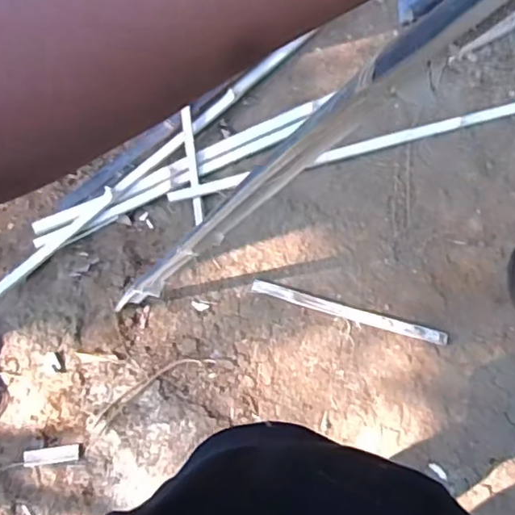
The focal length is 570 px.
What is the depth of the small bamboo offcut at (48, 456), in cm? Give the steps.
Edge pixels: (22, 460), (80, 452)
Real span ~ 13.5 cm
Apparent span = sqrt((80 - 22)**2 + (460 - 452)**2) = 59 px
Depth = focal length * real span / apparent span = 570 * 13.5 / 59 = 130.4 cm
